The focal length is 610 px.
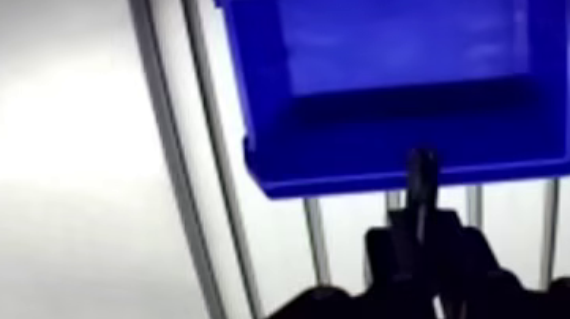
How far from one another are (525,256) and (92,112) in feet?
0.937

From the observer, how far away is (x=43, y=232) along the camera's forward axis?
39.5 centimetres

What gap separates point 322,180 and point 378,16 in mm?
97

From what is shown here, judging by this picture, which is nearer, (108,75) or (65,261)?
(108,75)

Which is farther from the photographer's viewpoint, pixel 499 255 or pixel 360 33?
pixel 499 255

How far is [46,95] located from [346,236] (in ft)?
0.675

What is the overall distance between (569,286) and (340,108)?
224 mm

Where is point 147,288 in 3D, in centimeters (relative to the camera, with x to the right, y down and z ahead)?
(-9.5, 8.8, 40.4)

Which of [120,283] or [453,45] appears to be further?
[120,283]

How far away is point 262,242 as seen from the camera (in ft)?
1.267

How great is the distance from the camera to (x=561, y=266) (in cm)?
36.6

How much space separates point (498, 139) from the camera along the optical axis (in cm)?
28.8

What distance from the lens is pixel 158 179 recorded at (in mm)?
366

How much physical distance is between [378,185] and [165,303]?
0.657 feet

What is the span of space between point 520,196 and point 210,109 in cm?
19.4

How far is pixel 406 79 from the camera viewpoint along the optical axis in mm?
329

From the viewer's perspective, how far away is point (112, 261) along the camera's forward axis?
1.305 ft

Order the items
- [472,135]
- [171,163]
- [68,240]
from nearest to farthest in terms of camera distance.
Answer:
[472,135] < [171,163] < [68,240]

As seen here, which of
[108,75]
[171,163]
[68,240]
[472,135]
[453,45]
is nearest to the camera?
[472,135]

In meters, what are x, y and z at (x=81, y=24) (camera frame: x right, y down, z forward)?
(-0.117, -0.077, 0.327)

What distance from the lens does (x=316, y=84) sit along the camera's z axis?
33.7cm

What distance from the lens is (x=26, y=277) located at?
41.6cm

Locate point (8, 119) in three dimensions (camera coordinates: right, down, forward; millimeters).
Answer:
(-177, -26, 359)
